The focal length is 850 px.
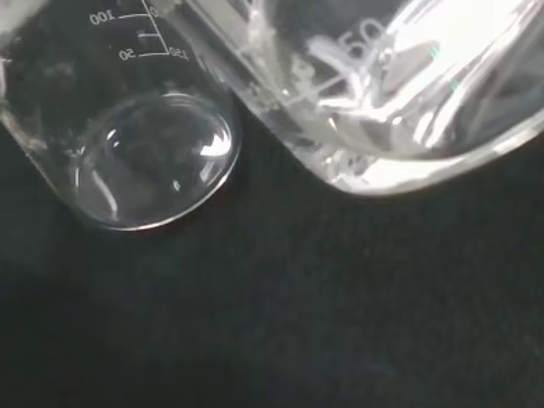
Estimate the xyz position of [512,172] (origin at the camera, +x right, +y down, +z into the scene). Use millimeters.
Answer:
(66, -9, 238)

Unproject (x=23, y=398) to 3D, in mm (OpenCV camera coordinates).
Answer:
(-68, 53, 234)

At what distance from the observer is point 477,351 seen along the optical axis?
21.0 cm

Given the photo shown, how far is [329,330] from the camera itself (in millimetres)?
223

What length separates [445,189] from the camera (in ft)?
0.789

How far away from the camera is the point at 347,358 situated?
21.7 centimetres

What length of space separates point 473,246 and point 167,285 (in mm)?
85

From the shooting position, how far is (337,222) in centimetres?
24.3

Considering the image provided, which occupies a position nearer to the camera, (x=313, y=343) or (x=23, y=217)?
(x=313, y=343)

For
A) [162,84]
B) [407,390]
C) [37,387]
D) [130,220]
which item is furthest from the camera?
[162,84]

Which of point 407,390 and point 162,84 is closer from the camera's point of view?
point 407,390

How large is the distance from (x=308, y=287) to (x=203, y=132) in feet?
0.229

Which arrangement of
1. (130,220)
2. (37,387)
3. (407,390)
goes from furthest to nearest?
(130,220)
(37,387)
(407,390)

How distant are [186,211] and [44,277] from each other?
0.157 feet

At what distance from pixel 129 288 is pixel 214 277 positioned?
2.6 centimetres

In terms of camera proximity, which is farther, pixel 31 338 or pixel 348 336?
pixel 31 338

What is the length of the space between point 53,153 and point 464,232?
0.137m

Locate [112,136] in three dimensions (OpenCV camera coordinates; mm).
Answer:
(-53, -23, 281)

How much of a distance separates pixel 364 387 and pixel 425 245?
4.3 cm

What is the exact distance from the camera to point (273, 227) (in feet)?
0.813

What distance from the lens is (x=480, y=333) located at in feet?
0.696

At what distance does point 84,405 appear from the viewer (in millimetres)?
227

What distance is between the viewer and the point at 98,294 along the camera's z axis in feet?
0.818
